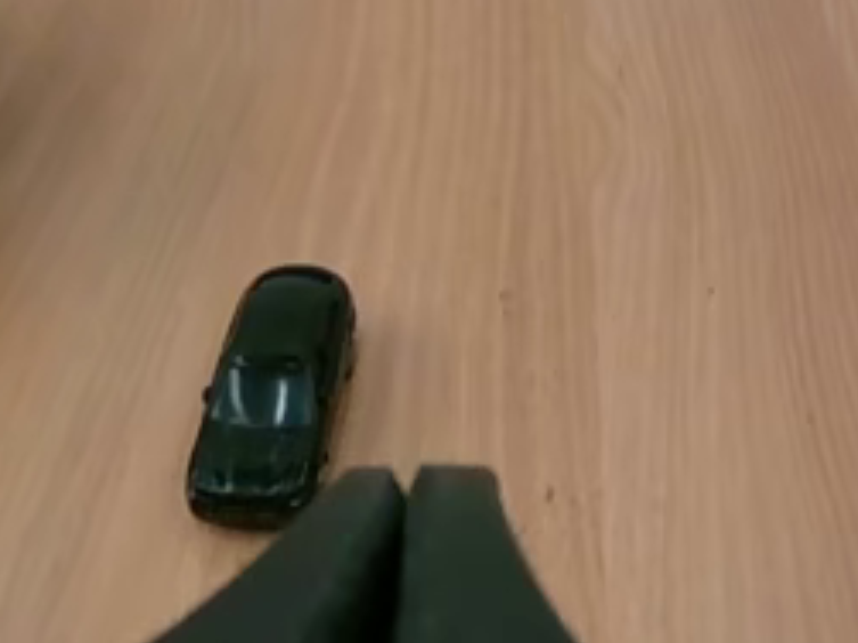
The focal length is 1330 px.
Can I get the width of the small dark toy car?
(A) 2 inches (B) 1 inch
(B)
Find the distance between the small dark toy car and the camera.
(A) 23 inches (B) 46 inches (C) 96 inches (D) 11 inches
(D)
